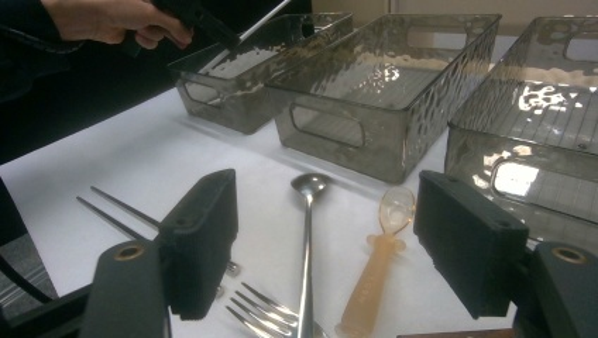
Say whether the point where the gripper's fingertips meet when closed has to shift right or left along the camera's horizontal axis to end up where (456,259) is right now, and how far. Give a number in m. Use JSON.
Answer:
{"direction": "right", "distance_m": 0.032}

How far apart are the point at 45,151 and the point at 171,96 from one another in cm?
20.4

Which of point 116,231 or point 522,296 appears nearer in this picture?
point 522,296

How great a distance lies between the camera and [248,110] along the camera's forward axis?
0.375 metres

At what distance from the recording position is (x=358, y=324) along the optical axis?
0.169m

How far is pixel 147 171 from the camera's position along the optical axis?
1.202ft

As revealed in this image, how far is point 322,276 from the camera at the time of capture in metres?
0.218

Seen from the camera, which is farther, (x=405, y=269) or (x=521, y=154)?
(x=405, y=269)

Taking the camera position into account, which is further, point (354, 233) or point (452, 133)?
point (354, 233)

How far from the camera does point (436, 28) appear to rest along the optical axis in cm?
41.4

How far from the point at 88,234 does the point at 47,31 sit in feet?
0.703

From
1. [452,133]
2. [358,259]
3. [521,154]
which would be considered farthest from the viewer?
[358,259]

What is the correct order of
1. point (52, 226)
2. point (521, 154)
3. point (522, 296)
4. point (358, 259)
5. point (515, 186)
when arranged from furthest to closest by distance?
point (52, 226) → point (515, 186) → point (358, 259) → point (521, 154) → point (522, 296)

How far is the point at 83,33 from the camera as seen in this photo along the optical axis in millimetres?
337

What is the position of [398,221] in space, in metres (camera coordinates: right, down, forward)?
(0.080, 0.042, 0.244)

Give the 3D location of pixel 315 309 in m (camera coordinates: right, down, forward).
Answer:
(0.011, 0.092, 0.200)

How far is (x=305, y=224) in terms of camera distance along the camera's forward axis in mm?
244

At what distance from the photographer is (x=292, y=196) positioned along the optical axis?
289 millimetres

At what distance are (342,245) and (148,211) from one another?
19.7 cm

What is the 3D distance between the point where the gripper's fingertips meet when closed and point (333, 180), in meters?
0.185

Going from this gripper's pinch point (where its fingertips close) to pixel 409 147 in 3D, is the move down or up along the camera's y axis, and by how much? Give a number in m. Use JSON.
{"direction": "up", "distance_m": 0.025}

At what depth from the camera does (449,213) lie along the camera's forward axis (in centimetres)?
8.1

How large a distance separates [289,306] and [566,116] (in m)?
0.336

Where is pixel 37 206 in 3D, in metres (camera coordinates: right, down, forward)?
(-0.296, 0.042, 0.345)

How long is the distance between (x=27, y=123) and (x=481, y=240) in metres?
1.074

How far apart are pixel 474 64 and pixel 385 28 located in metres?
0.163

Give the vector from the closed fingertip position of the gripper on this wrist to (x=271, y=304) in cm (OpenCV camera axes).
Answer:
(-2.7, 8.5, 9.2)
